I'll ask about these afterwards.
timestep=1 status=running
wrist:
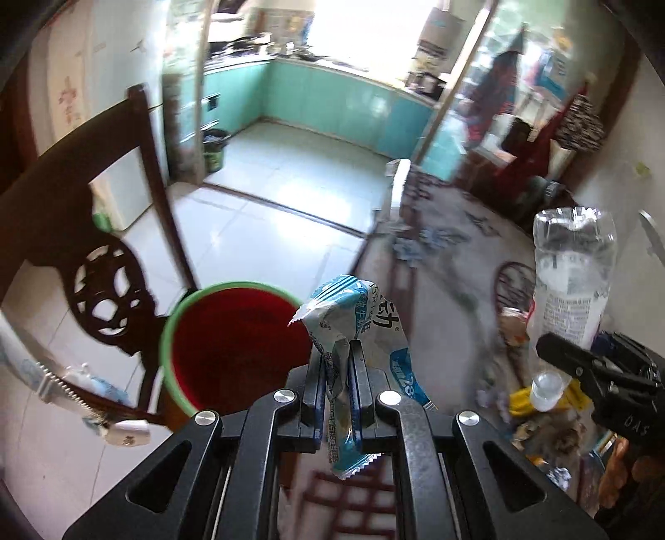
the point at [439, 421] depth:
68 millimetres
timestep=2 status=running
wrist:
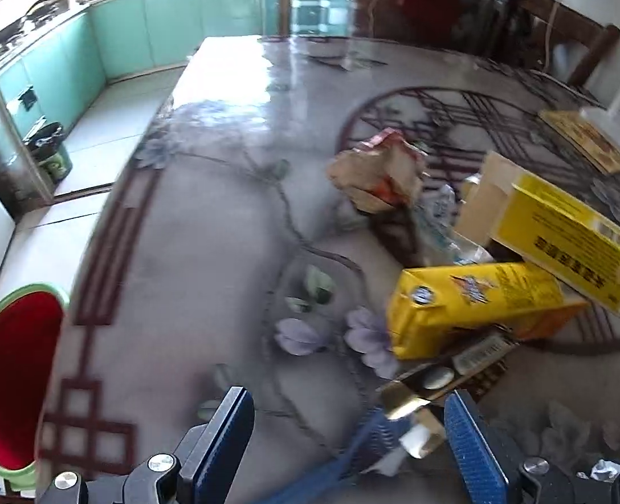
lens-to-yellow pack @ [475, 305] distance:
179 millimetres
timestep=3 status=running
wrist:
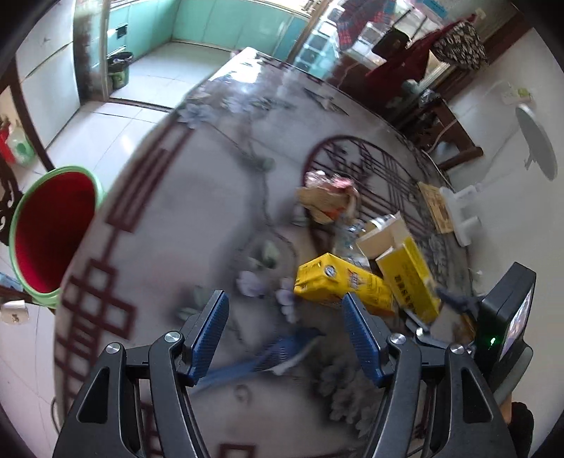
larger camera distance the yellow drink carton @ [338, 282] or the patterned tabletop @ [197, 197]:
the patterned tabletop
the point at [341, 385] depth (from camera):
226 millimetres
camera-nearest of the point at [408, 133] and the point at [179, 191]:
the point at [179, 191]
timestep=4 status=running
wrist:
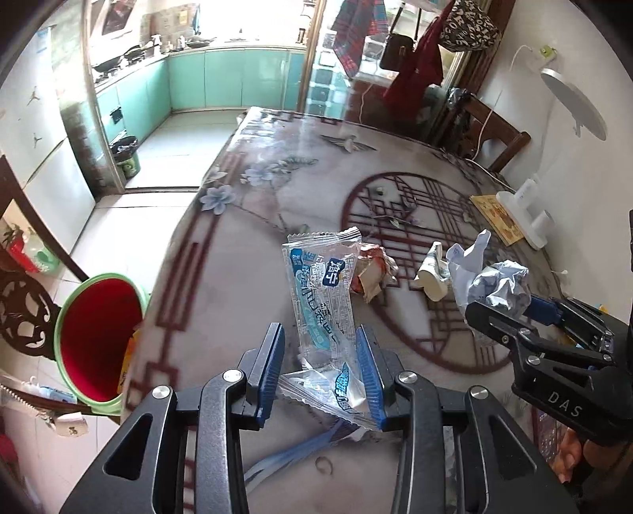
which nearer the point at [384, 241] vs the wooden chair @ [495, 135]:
the point at [384, 241]
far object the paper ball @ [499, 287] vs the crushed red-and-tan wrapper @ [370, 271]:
the crushed red-and-tan wrapper
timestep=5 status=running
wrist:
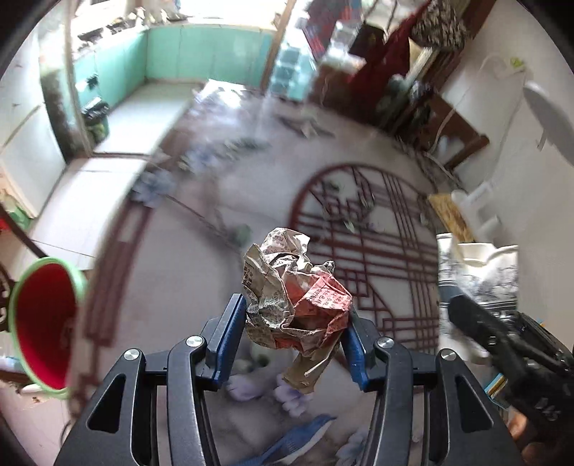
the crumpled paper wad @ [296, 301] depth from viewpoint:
98 millimetres
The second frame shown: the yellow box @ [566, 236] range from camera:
181 millimetres
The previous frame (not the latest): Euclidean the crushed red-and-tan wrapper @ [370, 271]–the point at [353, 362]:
148 millimetres
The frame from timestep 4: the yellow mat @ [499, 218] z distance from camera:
479 millimetres
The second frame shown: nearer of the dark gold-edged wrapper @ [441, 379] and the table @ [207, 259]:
the dark gold-edged wrapper
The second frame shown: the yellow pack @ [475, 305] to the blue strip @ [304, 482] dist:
143 millimetres
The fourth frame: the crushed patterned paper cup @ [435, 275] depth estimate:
281 millimetres
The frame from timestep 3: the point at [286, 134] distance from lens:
346 millimetres
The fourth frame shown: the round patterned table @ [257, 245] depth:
317 millimetres
